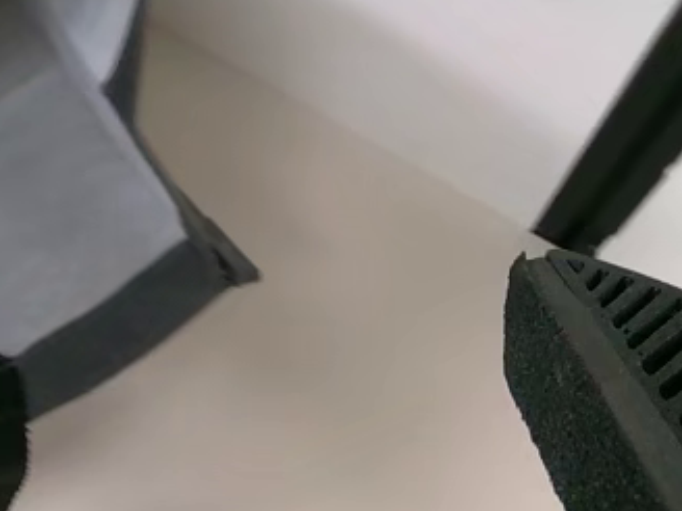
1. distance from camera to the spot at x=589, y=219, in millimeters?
468 mm.
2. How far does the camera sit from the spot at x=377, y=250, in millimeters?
470 mm.
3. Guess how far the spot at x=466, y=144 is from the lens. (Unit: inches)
18.7 in.
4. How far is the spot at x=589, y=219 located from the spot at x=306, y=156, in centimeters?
16.7 cm.
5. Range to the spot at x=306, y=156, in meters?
0.497 m.
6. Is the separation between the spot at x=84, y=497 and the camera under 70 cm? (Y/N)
Y.
